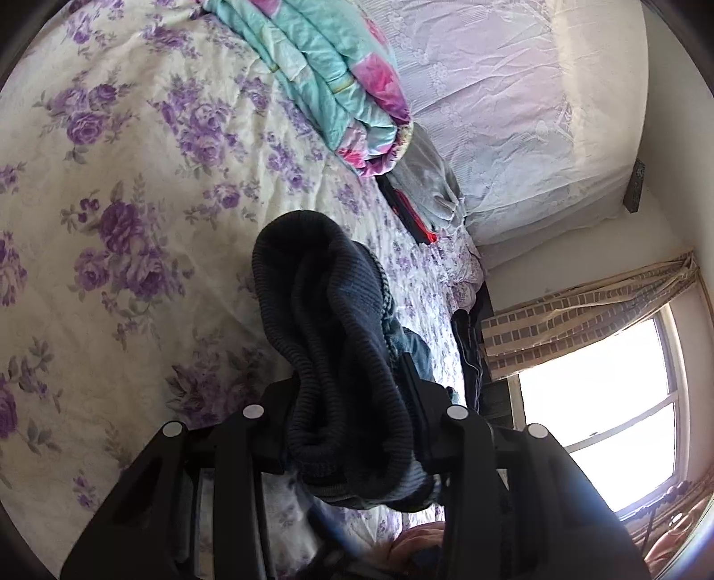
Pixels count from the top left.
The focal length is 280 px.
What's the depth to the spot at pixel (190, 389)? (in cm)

about 9.1 centimeters

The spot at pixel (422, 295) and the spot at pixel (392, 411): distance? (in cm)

about 50.0 centimeters

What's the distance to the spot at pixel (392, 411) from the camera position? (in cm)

about 7.9 centimeters

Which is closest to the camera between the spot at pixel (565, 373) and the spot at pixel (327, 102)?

the spot at pixel (327, 102)

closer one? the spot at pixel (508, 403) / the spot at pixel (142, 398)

the spot at pixel (142, 398)

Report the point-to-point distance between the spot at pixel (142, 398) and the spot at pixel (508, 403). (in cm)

about 136.5 centimeters

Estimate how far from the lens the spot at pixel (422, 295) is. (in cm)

about 56.1 centimeters

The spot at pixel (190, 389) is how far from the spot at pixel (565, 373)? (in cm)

about 153.1 centimeters

